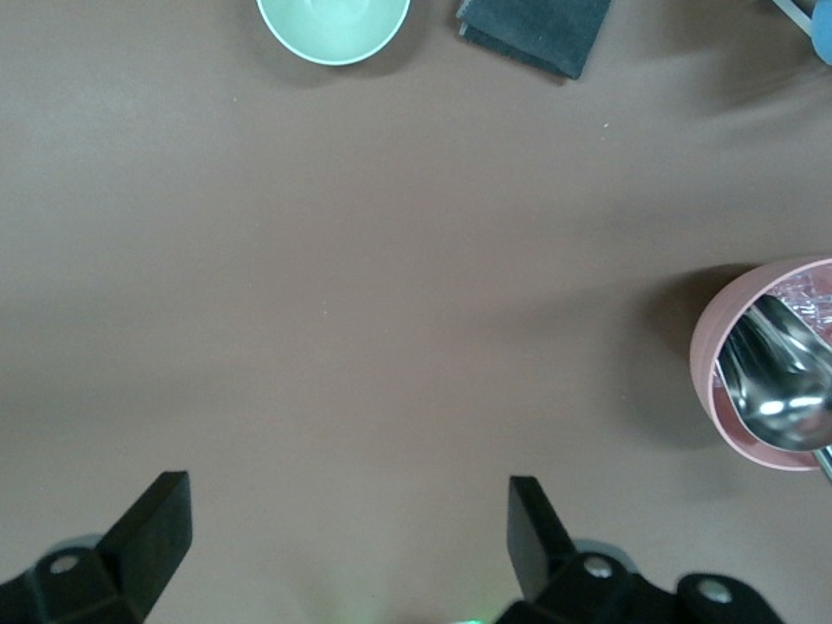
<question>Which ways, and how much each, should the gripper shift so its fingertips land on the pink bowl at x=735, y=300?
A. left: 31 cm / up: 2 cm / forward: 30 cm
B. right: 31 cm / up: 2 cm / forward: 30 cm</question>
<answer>B</answer>
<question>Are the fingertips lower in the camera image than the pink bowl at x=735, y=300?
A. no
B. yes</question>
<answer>B</answer>
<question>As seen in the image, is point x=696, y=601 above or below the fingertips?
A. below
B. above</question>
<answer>A</answer>
